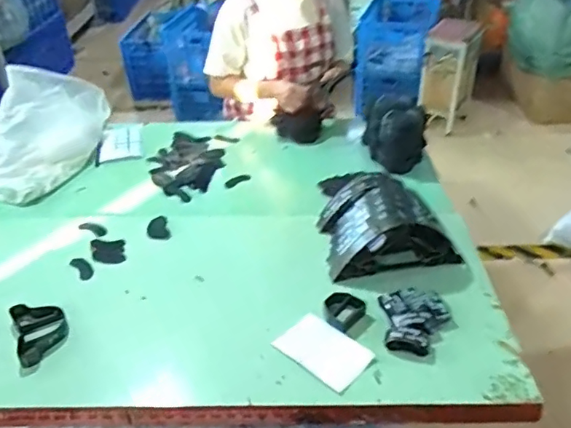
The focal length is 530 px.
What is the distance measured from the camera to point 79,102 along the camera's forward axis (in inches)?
57.24

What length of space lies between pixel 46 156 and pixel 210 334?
703 millimetres

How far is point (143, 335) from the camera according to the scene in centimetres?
105.5

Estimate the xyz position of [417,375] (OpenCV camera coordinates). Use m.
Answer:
(0.226, 0.277, 0.911)

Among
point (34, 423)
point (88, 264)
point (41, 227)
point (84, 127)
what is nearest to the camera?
point (34, 423)

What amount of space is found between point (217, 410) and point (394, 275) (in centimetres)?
46.4

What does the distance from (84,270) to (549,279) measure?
1832 mm

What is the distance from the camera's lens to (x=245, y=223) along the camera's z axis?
1.264 metres

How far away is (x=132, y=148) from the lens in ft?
5.092

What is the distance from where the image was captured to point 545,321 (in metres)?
2.125

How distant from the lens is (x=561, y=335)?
208.2 cm

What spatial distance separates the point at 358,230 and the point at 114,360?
0.544 metres

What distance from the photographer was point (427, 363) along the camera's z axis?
3.038 ft

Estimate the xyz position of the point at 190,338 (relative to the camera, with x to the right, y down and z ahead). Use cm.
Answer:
(-19.0, 25.0, 106.4)

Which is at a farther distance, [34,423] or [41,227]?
[41,227]

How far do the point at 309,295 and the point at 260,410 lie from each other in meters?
0.277

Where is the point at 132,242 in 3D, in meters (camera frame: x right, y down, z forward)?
(-0.338, 0.063, 1.173)

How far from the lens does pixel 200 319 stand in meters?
1.078

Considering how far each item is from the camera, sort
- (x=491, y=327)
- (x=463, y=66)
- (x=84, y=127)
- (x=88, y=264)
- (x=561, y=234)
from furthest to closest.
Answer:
(x=463, y=66) → (x=561, y=234) → (x=84, y=127) → (x=88, y=264) → (x=491, y=327)

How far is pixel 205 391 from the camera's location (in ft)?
3.360

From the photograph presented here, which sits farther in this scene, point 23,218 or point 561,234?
point 561,234

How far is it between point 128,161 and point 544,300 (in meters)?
1.700

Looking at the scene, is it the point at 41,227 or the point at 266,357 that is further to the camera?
the point at 41,227
